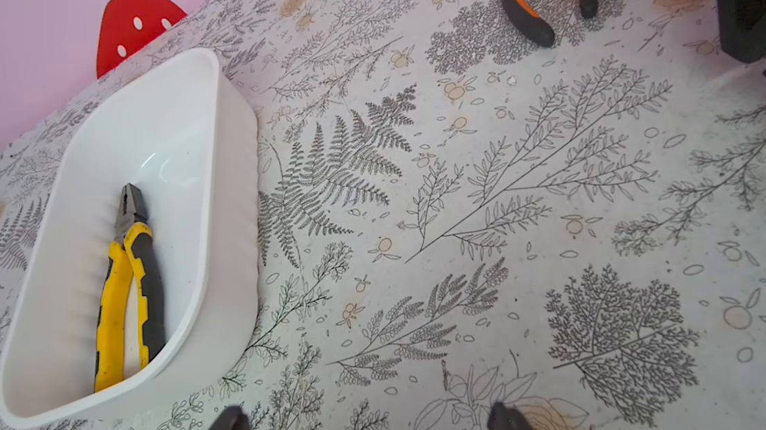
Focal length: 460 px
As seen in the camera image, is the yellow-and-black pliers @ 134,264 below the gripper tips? no
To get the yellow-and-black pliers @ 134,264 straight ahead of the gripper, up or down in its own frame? down
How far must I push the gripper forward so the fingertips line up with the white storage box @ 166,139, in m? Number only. 0.314
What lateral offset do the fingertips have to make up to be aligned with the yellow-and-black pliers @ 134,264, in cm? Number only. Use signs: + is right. -18.0
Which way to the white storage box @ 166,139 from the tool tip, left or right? left
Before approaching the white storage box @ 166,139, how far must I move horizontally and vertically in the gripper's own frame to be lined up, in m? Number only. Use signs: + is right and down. (-0.192, 0.081)
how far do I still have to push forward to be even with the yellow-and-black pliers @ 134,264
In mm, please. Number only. 206
